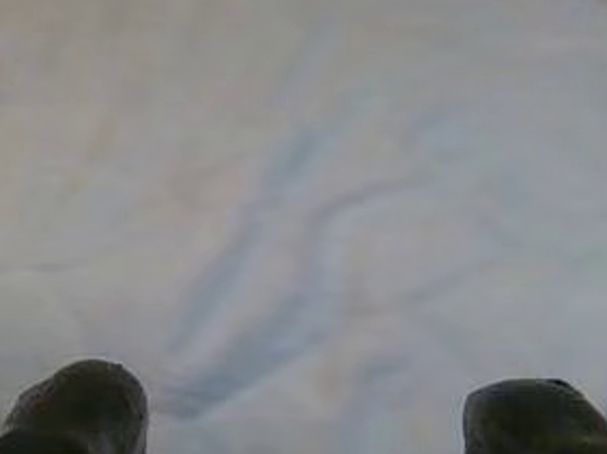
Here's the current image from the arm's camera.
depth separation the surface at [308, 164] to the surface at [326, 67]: 0.142 meters
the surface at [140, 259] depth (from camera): 0.442 meters
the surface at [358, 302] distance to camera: 0.420 meters
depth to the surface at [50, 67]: 0.670 meters
